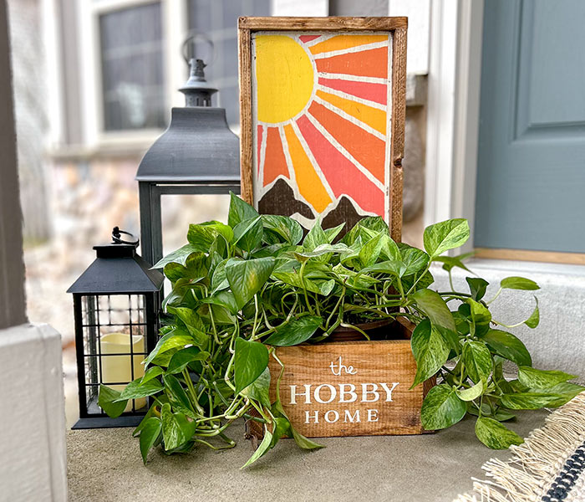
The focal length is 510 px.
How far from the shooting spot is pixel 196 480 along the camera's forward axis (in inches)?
27.8

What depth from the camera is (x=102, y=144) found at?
4.04 meters

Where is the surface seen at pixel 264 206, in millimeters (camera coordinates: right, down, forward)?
(-57, -90, 1036)

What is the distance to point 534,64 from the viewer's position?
123 centimetres

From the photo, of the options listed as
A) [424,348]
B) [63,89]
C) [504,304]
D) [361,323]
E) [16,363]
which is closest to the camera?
[16,363]

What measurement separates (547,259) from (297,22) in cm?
82

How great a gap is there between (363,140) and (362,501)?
0.67 metres

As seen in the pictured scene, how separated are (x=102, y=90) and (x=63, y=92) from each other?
421mm

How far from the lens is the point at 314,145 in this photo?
1.05 m

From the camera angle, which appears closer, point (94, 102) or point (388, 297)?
point (388, 297)

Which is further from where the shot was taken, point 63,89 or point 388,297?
point 63,89

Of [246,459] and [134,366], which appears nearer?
[246,459]

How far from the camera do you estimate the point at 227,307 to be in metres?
0.74

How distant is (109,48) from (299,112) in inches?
138

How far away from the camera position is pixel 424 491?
681 mm

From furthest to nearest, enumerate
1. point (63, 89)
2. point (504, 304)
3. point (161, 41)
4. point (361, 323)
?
point (63, 89)
point (161, 41)
point (504, 304)
point (361, 323)

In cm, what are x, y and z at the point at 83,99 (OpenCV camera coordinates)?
(-173, -126, 425)

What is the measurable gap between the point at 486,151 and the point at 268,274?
0.87 metres

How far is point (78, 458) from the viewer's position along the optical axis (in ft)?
2.55

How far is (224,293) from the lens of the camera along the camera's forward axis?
2.43ft

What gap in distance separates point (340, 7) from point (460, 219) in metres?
0.96

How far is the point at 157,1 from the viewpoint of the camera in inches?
141

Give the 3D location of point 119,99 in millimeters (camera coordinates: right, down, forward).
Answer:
(-1345, -1182, 4000)
